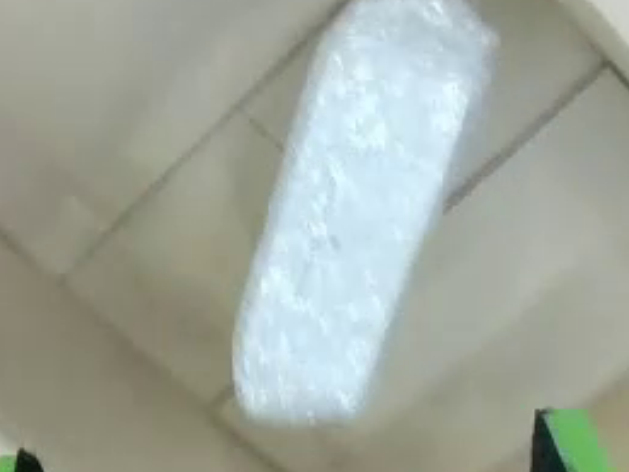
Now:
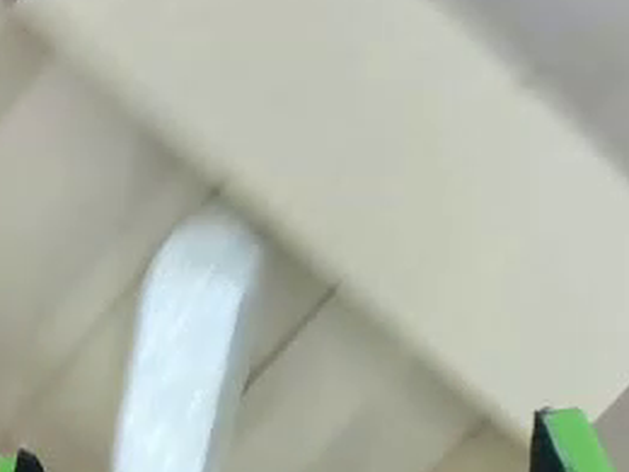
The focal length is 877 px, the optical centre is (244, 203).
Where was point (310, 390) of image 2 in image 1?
[509, 237]
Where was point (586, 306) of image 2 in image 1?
out of view
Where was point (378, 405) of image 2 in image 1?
[596, 264]
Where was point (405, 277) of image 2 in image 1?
out of view
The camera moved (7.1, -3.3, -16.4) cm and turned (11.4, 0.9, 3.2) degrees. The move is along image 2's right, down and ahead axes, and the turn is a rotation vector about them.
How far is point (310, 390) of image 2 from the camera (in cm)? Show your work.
Same point in image 1: (509, 237)
Lens distortion: too large to triangulate
Estimated depth ≈ 52.3 cm
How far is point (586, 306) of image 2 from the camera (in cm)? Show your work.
Same point in image 1: out of view, so can't triangulate
Estimated depth ≈ 38.7 cm
